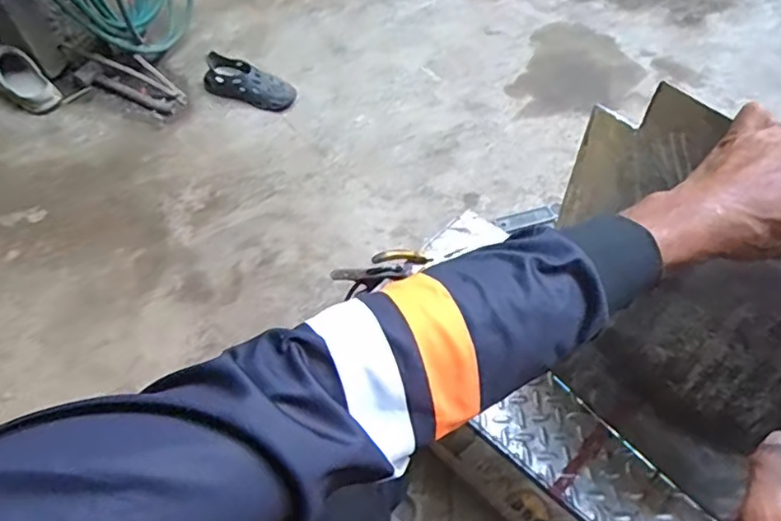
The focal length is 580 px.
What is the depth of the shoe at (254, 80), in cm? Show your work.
Edge pixels: (206, 71), (296, 99)
Actual size across the view ≈ 26.5 cm
Size in the image = √((296 − 206)² + (99 − 71)²) = 94 px
Depth = focal length × actual size / size in the image = 580 × 26.5 / 94 = 163.5 cm
